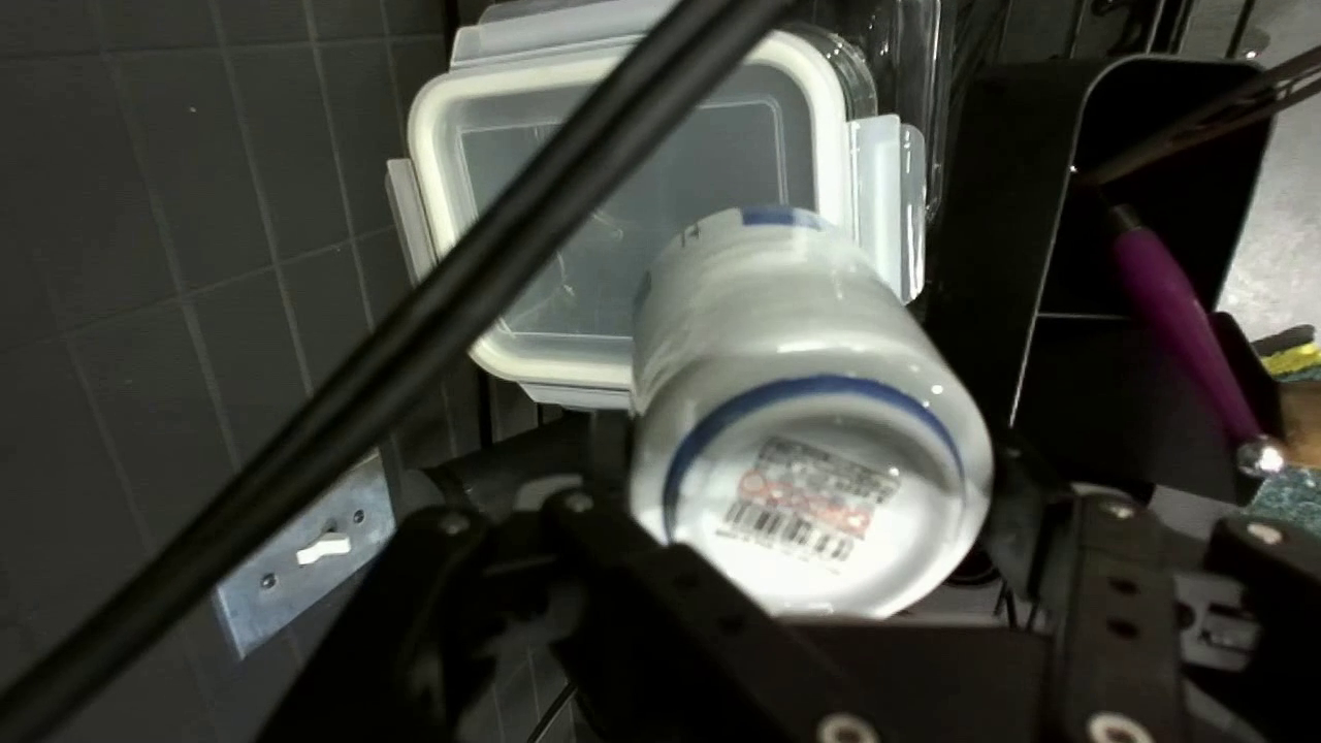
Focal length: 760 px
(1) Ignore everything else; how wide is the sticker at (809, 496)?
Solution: 2.7 cm
